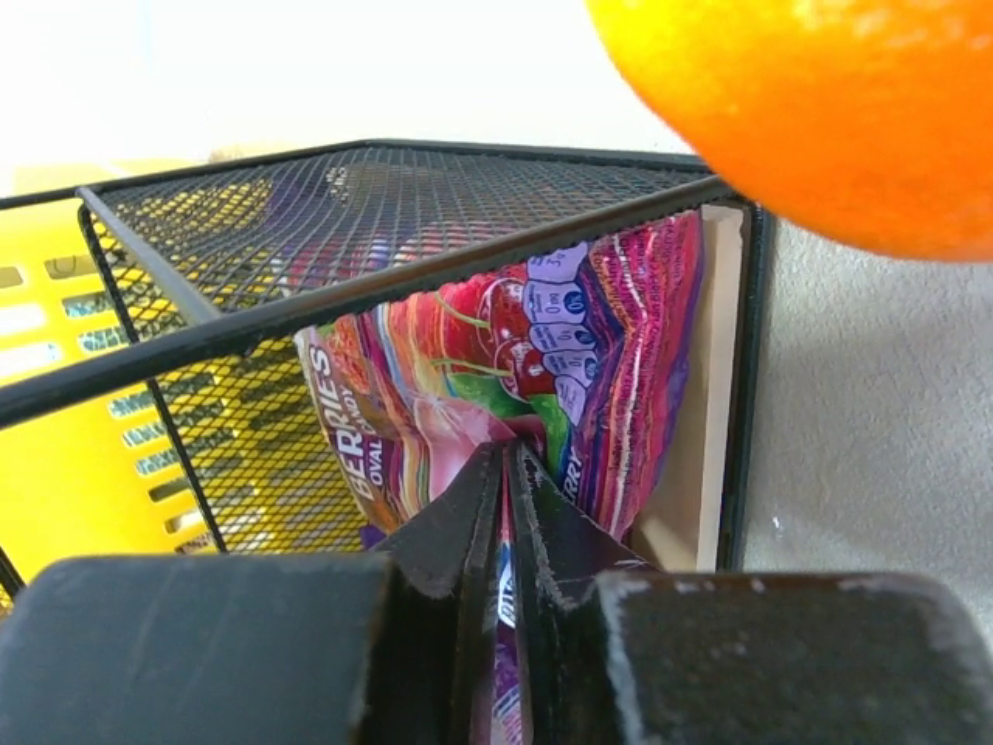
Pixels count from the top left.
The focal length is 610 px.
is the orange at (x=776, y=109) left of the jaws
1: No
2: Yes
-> 1
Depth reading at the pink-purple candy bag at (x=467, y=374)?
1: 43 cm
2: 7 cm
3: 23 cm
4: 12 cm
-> 4
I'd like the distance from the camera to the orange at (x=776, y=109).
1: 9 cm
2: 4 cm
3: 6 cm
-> 2
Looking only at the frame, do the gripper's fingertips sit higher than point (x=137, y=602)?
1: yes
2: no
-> 1
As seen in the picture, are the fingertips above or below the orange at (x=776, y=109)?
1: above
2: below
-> 2
